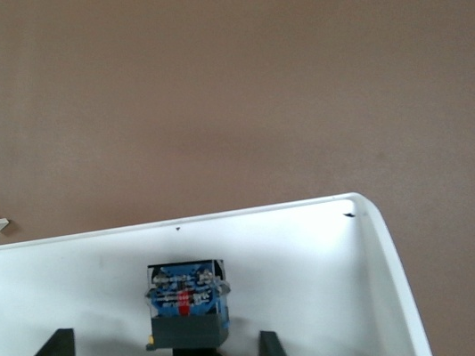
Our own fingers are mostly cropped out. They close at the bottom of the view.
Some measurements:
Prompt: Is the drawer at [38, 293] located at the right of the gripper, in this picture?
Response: No.

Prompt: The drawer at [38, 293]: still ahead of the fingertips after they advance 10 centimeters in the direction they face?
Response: No.

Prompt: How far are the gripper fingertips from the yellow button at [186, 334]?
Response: 2.2 centimeters.

